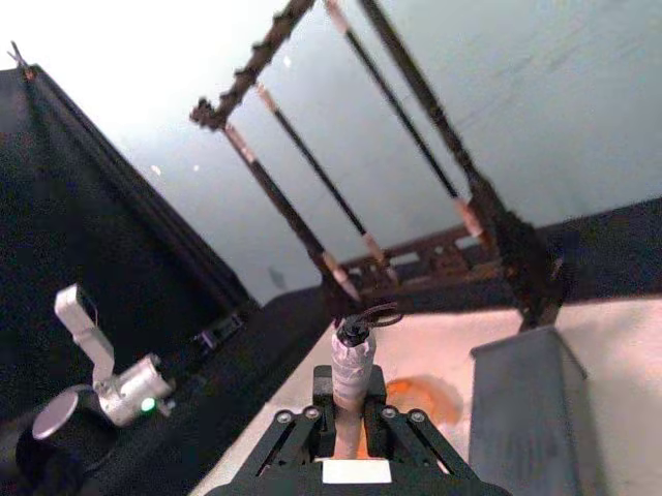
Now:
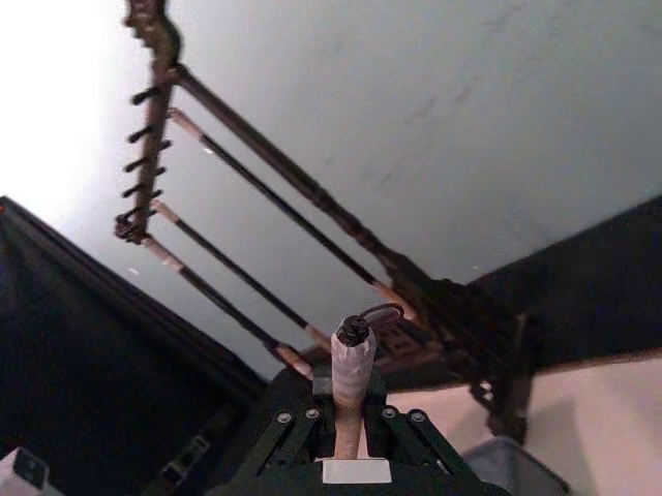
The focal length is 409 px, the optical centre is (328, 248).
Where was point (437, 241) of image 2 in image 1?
hidden
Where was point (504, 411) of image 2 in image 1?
[536, 323]
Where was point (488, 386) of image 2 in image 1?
[526, 302]
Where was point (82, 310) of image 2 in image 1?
[97, 197]
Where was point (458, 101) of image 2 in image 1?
[552, 65]
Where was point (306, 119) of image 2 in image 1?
hidden
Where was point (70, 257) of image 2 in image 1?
[94, 143]
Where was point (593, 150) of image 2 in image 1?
[656, 135]
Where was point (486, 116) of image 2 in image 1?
[573, 84]
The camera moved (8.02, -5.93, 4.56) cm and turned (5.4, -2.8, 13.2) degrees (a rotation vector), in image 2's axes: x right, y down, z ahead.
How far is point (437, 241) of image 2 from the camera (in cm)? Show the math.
In image 1: hidden, so can't triangulate
Depth ≈ 47.3 cm
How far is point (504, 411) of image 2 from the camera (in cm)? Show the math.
In image 1: (536, 323)
Lens distortion: small
Without the rotation = (536, 323) rotated by (-5.4, 2.8, -13.2) degrees = (582, 311)
Shift in y = 311 − 411 = -100 px
Pixels from centre = 311 − 248 = 63 px
Depth = (focal length × move down − pixels from centre × move ahead) ÷ shift = (409 × (-5.93) − 63 × 4.56) ÷ (-100) = (-2425.37 − 287.28) ÷ (-100) = -2712.65 ÷ (-100) = 27.1 cm
